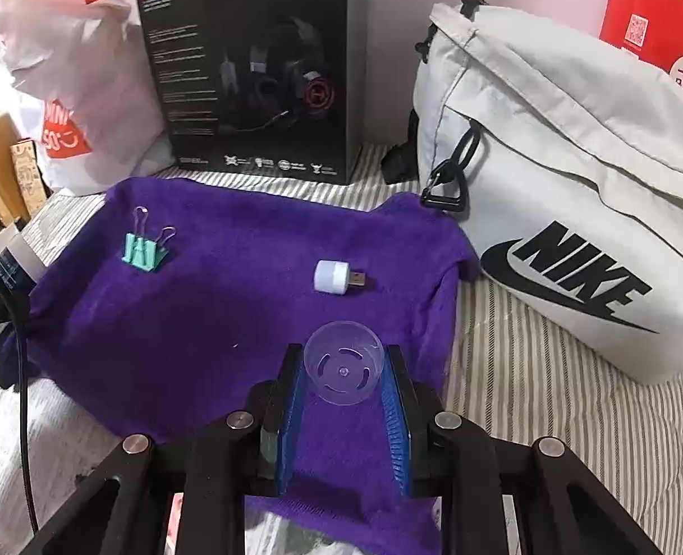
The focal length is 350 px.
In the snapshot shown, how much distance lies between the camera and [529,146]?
0.18 meters

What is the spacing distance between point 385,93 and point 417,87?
78 mm

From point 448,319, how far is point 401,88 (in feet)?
0.88

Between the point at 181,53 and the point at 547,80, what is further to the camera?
the point at 181,53

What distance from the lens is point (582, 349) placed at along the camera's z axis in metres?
0.22

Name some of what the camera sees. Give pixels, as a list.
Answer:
- clear cap (344, 362)

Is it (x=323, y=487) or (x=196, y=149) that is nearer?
(x=323, y=487)

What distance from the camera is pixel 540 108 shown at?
0.557 ft

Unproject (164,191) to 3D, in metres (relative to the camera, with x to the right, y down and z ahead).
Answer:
(-0.172, -0.082, 0.295)

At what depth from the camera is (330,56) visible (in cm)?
23.9

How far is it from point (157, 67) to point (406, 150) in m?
0.28

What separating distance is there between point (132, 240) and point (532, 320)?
0.34 m

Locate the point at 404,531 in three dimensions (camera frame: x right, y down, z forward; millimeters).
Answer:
(29, 117, 126)

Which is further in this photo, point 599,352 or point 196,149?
point 196,149

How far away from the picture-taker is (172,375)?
0.21m

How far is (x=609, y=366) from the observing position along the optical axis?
209 millimetres

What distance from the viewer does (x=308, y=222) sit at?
0.27 metres

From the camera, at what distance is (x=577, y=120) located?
0.546 feet
